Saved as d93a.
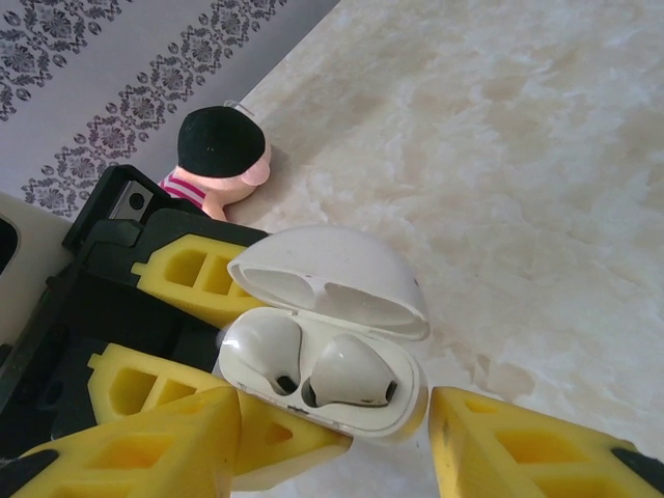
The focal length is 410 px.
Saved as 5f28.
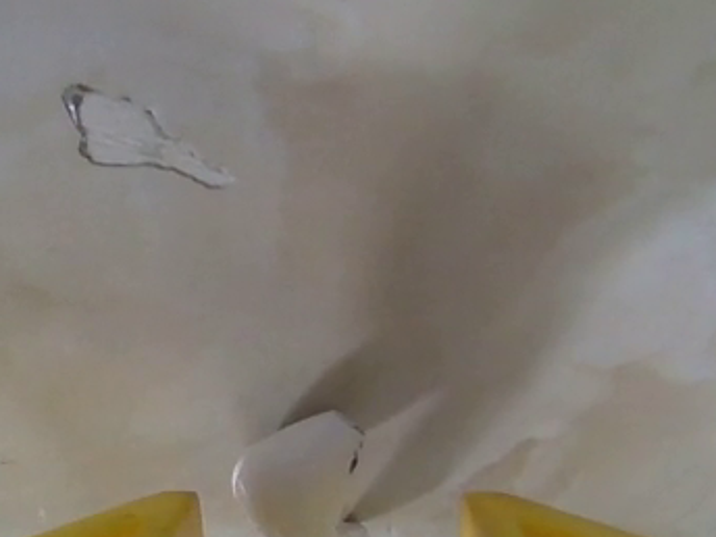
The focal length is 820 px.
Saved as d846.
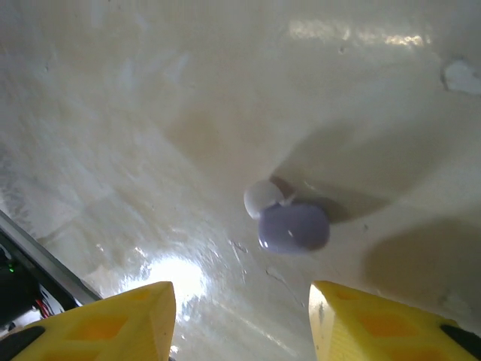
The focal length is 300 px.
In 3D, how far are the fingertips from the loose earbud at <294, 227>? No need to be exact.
3 cm
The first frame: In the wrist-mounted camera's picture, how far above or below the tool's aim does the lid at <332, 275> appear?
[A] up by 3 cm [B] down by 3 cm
A
